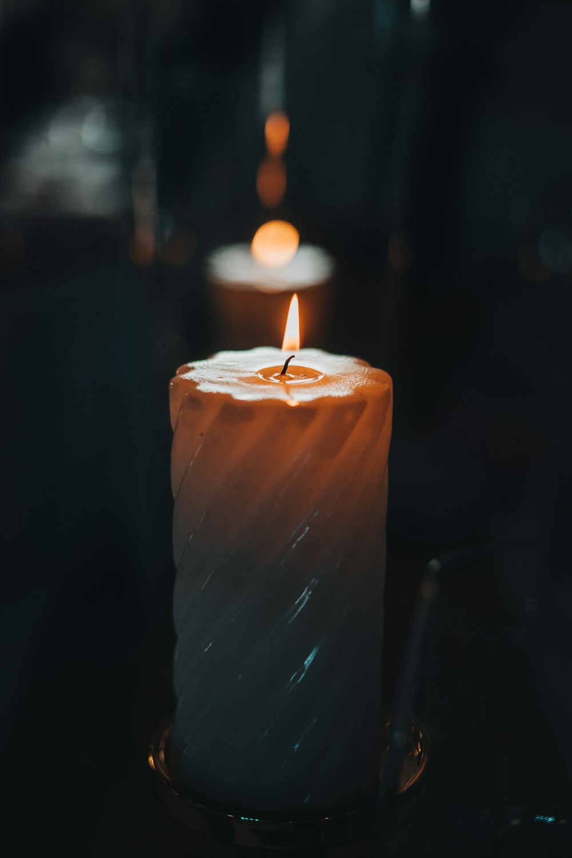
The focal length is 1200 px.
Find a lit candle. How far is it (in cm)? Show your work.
Location: (281, 576)
Edge pixels: (277, 810), (287, 333)
Apparent span = √((287 - 277)² + (810 - 333)²) = 477 px
Real span ≈ 15.4 cm
Depth = focal length · real span / apparent span = 1200 · 15.4 / 477 = 38.7 cm
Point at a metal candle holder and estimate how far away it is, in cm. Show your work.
Location: (297, 823)
Edge pixels: (166, 806), (420, 801)
Apparent span = √((420 - 166)² + (806 - 801)²) = 254 px
Real span ≈ 8.2 cm
Depth = focal length · real span / apparent span = 1200 · 8.2 / 254 = 38.7 cm
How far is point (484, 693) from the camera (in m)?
0.445
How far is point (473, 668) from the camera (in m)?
0.455
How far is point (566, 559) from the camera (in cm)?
56.6
